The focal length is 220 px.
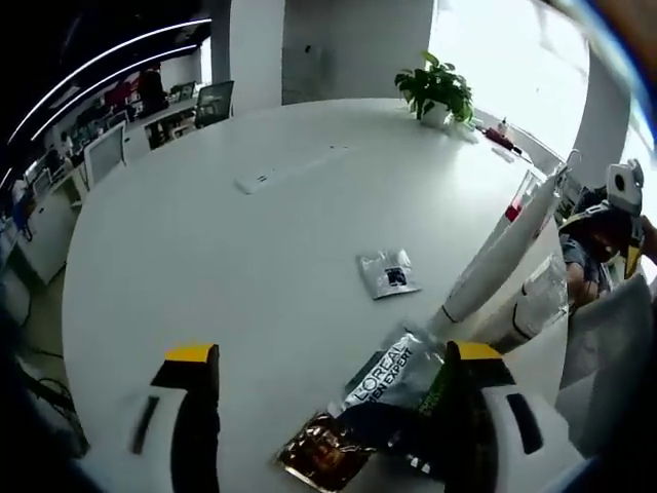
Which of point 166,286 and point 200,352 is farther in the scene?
point 166,286

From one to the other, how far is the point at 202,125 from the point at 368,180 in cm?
194.5

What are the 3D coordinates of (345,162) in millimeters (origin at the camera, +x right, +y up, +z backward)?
(26, 172, -420)

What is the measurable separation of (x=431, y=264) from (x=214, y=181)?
0.393m

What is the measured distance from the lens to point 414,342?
181 mm

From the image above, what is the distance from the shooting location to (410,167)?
433 millimetres

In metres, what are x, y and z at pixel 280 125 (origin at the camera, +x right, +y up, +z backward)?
(-0.163, 0.382, -0.596)

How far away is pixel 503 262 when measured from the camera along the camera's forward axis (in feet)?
0.346

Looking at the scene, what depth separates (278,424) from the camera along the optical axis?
4.99 inches

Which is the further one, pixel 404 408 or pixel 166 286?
pixel 166 286

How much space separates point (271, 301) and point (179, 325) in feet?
0.353

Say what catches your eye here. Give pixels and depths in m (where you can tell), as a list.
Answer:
- small clear bottle [534,303]
- flat white strip [262,181]: 0.356 m
- tall white tube [501,255]: 0.105 m
- small grey sachet [388,274]: 0.233 m
- round white table [205,248]: 0.246 m
- potted plant [436,86]: 0.621 m

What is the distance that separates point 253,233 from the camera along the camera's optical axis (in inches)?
10.55

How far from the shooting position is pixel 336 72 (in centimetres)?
220.7

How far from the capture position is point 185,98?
2175 millimetres

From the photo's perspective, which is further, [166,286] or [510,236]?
[166,286]

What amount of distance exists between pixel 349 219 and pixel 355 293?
0.116 metres

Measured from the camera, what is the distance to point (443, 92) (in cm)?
62.3
